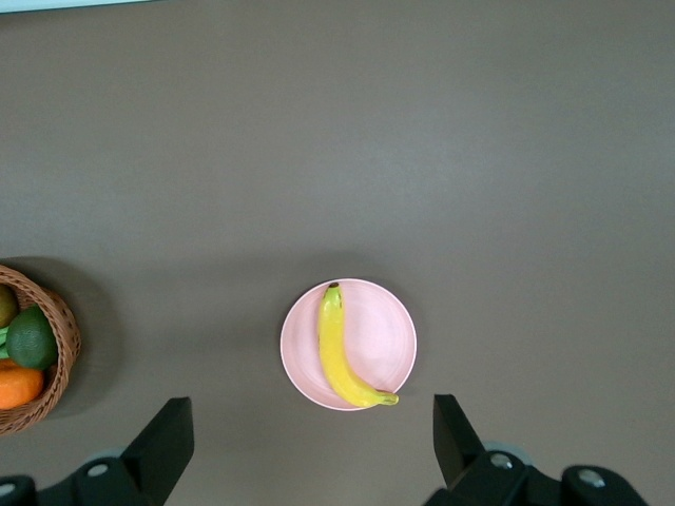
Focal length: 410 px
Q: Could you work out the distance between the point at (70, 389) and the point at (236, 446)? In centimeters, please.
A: ~27.0 cm.
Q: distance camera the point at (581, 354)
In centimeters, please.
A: ~61.3 cm.
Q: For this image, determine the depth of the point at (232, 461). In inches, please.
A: ~24.9 in.
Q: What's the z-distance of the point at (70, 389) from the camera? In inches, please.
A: ~24.4 in.
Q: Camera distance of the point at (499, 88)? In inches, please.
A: ~22.6 in.
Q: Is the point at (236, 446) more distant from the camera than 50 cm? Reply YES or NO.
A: YES.
